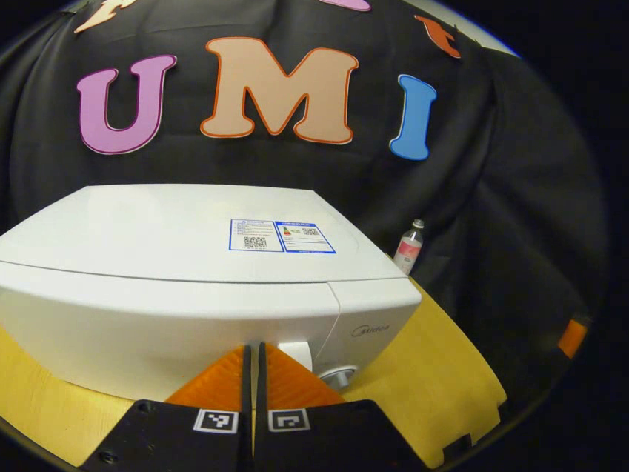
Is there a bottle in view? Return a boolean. true
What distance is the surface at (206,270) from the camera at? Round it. The depth is 13 centimetres.
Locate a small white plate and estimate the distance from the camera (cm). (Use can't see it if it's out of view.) can't see it
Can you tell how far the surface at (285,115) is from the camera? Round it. The camera is 46 centimetres from the surface at (285,115).
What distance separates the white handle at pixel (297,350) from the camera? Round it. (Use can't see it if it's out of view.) Approximately 13 centimetres.
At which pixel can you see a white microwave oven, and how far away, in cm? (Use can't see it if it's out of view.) (181,270), 12 centimetres
